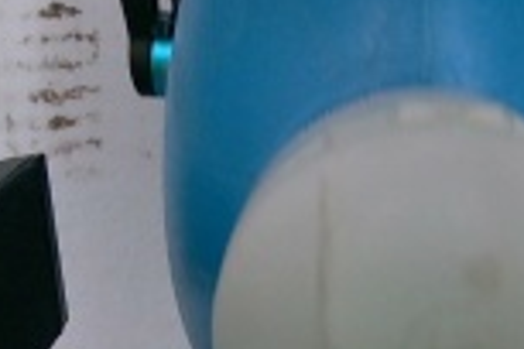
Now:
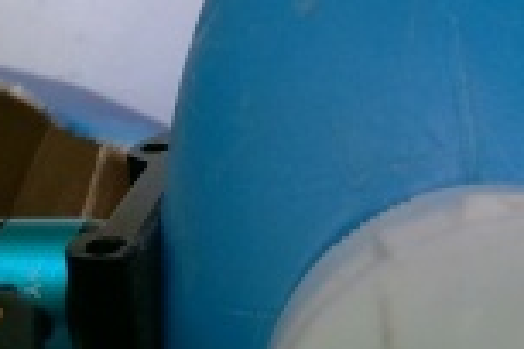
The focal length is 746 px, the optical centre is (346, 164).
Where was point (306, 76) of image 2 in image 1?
moved
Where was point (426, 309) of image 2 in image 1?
moved
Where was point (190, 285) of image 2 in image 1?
on the gripper
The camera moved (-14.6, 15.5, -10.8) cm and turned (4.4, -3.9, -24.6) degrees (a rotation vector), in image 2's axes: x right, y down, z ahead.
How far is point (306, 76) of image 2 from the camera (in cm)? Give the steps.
Same point in image 1: it moved, so can't triangulate
Estimated depth ≈ 8.9 cm
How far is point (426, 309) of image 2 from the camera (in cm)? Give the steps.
Same point in image 1: it moved, so can't triangulate
Estimated depth ≈ 6.5 cm
